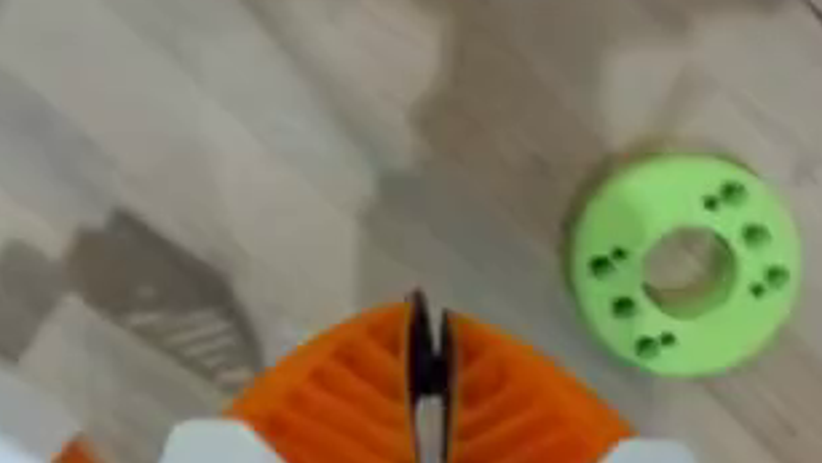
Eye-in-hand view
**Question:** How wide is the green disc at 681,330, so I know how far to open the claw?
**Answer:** From the image, the width of the green disc at 681,330 is estimated at 9.1cm.

